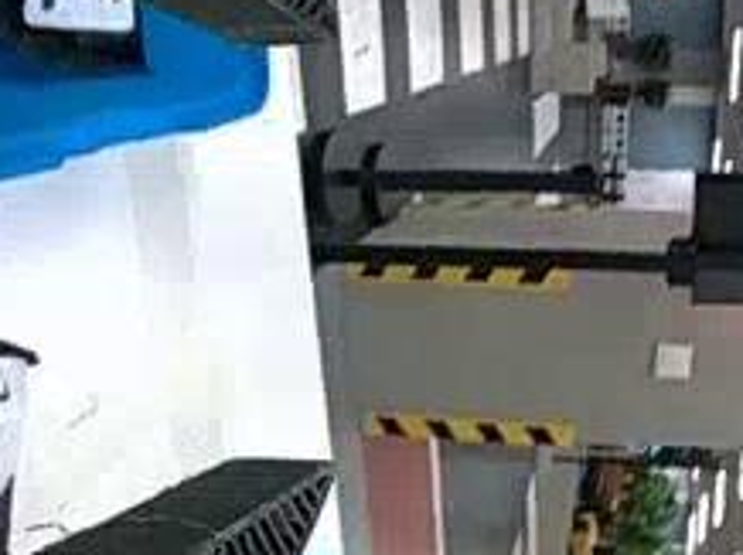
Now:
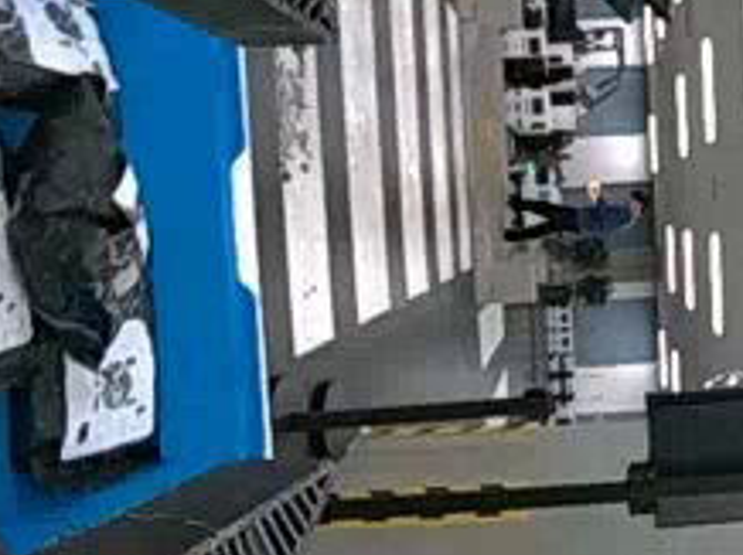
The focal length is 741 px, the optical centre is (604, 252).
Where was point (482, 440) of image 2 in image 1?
[530, 216]
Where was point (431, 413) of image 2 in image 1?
[482, 182]
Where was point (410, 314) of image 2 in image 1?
[464, 91]
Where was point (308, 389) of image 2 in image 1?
[360, 149]
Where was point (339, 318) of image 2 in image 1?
[391, 83]
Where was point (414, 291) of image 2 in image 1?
[468, 67]
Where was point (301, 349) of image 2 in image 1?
[352, 109]
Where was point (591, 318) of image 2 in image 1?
[647, 121]
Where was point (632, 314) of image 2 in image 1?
[689, 122]
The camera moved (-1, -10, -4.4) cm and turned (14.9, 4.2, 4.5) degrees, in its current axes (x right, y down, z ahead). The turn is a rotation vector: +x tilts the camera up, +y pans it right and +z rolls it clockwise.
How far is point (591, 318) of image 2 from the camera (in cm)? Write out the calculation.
In image 1: (647, 121)
Lens distortion: small
Corrected for the turn = (647, 121) rotated by (-14.9, -4.2, -4.5) degrees = (589, 314)
Parallax in y = 314 - 318 = -4 px, too small to triangulate
Depth by eye ≈ 1217.1 cm
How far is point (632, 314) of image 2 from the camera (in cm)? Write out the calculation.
In image 1: (689, 122)
Lens distortion: small
Corrected for the turn = (689, 122) rotated by (-14.9, -4.2, -4.5) degrees = (631, 312)
Parallax in y = 312 - 314 = -2 px, too small to triangulate
Depth by eye ≈ 1219.3 cm
